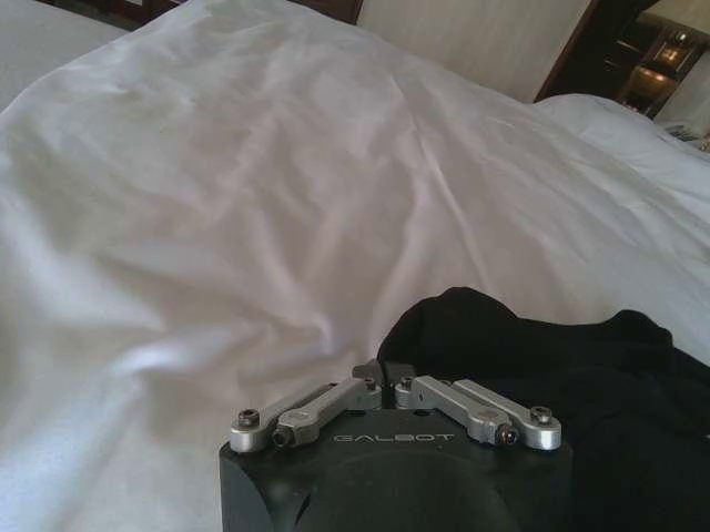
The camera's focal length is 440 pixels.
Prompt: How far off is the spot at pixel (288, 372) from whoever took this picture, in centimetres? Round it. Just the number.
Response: 21

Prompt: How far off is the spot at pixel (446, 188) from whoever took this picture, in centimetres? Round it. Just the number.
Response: 47

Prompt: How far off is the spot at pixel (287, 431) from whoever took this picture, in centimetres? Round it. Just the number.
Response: 13

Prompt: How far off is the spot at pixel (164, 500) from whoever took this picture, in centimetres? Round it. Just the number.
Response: 15

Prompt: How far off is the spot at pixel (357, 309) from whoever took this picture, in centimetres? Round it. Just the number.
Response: 27

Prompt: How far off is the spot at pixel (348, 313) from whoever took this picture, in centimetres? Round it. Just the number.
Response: 27

